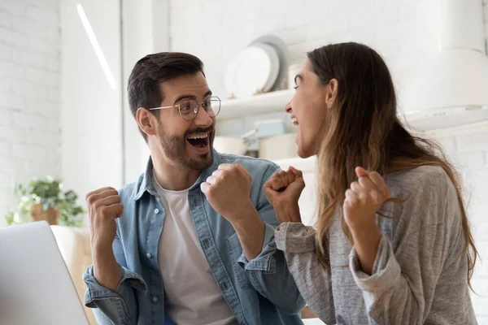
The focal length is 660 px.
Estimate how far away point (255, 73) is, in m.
3.15
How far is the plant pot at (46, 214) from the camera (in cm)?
330.1
